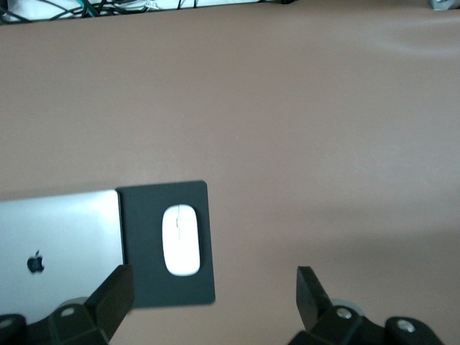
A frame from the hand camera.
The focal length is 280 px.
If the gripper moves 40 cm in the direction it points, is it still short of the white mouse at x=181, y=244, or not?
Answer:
nope
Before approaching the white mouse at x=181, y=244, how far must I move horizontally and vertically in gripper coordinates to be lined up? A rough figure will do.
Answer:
Move 7 cm to the left and 8 cm down.
